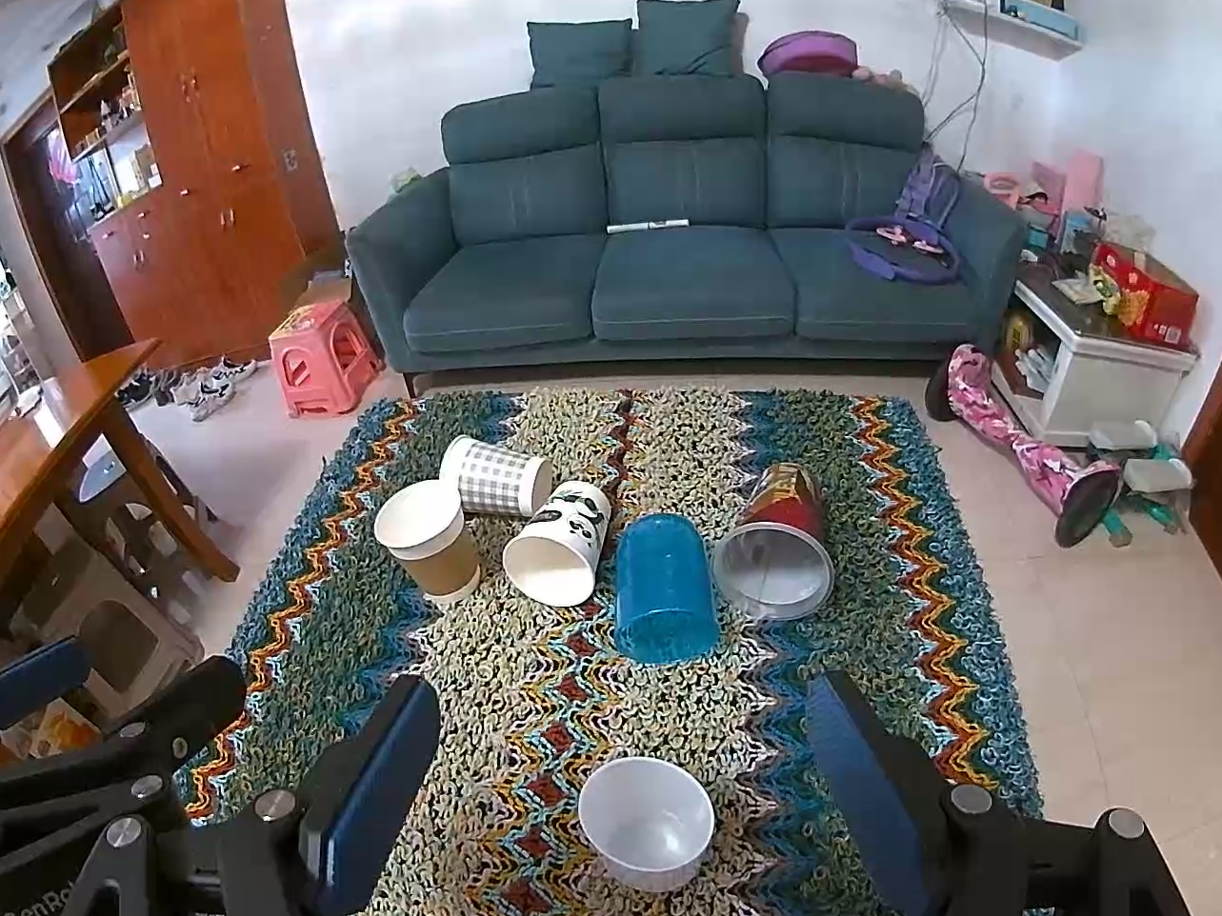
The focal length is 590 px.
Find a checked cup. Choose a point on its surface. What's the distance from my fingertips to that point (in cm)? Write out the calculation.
Where the fingertips would meet: pixel (630, 687), depth ≈ 12.9 cm
Checked cup: pixel (498, 475), depth ≈ 49.3 cm
Ahead = object depth − fingertip depth = 49.3 − 12.9 = 36.4 cm
Right of the fingertips ≈ -10.9 cm
Down from the fingertips ≈ -7.9 cm
Distance = √(ahead² + right² + down²) = √(36.4² + (-10.9)² + (-7.9)²) = 38.8 cm
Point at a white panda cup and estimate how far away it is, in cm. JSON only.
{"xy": [560, 542], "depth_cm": 41.8}
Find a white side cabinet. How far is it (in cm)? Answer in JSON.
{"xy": [1093, 366], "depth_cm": 121.6}
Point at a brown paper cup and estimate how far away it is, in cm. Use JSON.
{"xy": [427, 542], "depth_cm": 41.2}
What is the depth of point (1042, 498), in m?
1.298
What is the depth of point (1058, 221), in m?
1.558
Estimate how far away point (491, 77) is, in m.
1.712
